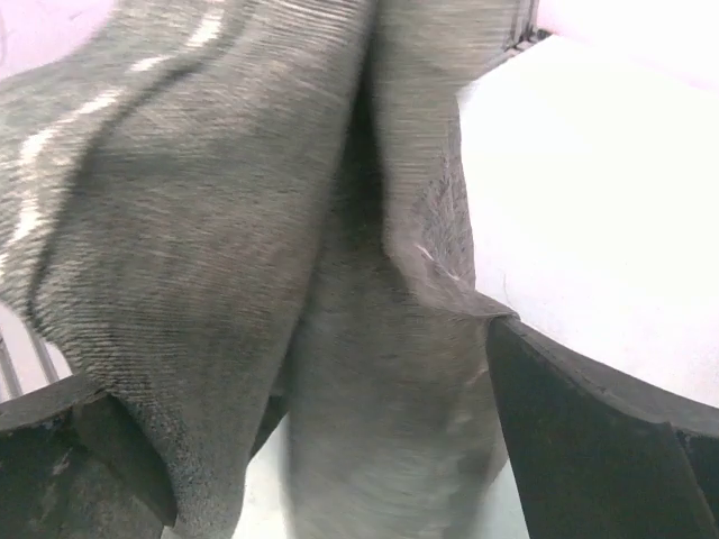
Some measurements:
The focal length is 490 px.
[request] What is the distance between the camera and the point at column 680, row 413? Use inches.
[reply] Around 3.0 in.
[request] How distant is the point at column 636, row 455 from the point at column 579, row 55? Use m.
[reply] Around 0.711 m.
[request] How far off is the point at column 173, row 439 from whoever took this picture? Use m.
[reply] Around 0.111 m.
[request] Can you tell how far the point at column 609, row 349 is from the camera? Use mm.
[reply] Around 386 mm.
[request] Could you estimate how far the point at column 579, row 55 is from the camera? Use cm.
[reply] Around 65.5 cm.
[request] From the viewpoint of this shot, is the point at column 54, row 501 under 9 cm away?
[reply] Yes.
